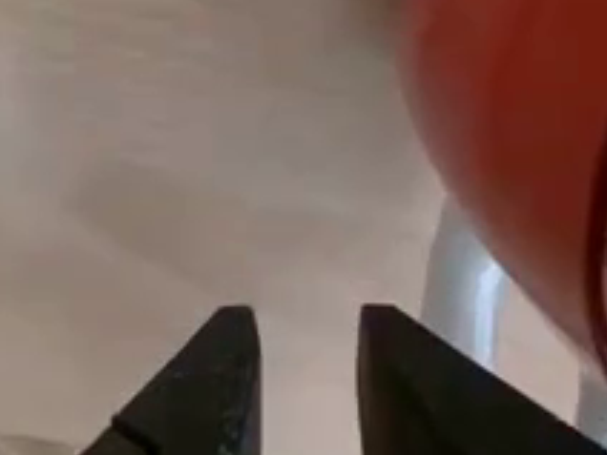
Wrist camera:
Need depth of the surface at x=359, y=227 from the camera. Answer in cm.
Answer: Around 21.2 centimeters
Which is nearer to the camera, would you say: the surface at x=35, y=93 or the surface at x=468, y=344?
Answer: The surface at x=35, y=93
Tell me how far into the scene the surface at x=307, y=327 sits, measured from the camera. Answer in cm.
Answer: Around 21.9 centimeters
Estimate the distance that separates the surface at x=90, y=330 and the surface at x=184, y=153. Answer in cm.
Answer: Around 4.6 centimeters
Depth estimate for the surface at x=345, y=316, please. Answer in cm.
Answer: Around 22.0 centimeters
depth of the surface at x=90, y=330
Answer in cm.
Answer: Around 20.5 centimeters
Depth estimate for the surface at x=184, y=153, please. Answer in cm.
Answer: Around 19.3 centimeters
